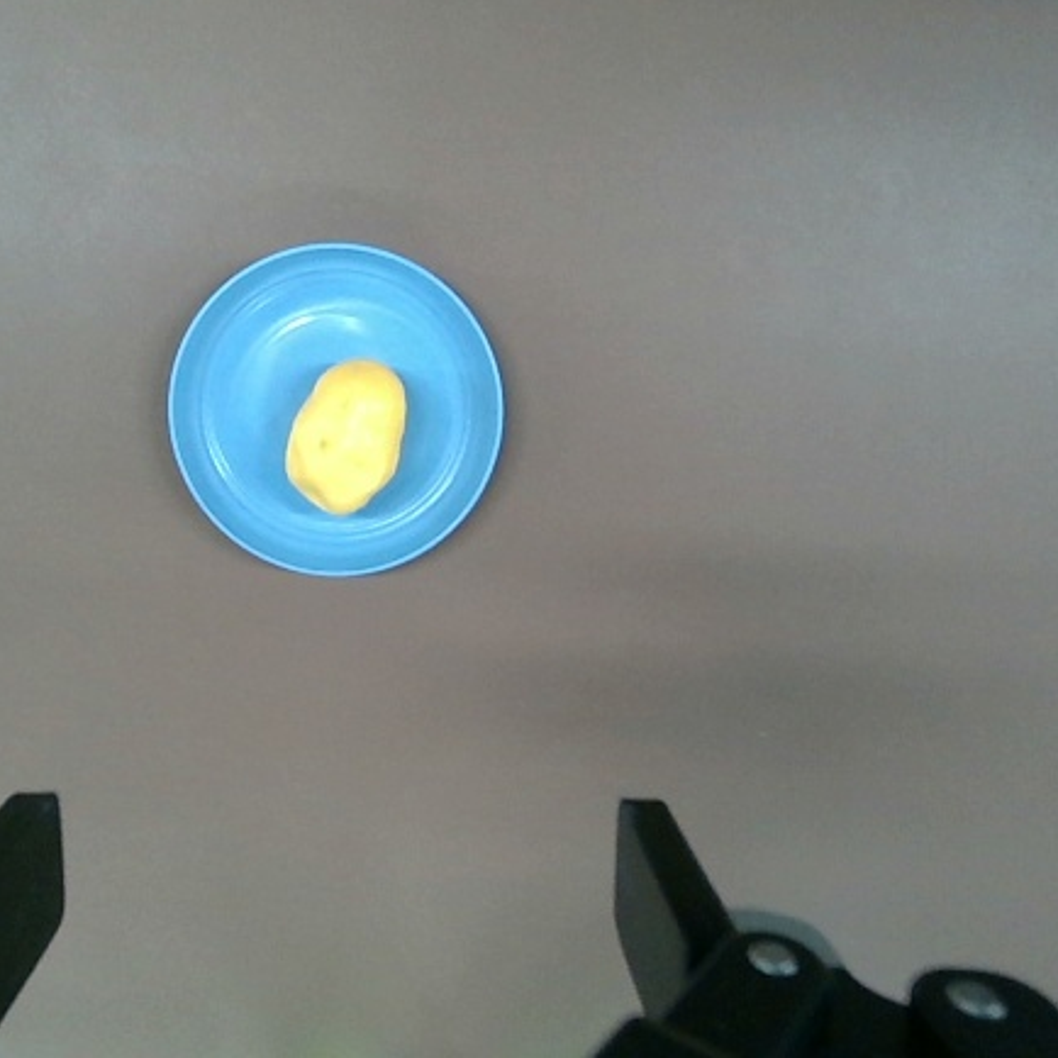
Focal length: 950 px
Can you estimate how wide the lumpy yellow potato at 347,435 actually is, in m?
around 0.07 meters
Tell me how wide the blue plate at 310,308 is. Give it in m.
around 0.20 meters
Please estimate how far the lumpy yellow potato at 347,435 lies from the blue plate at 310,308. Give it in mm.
around 87 millimeters
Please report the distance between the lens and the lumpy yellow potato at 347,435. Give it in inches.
around 21 inches
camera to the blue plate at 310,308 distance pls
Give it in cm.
around 57 centimeters
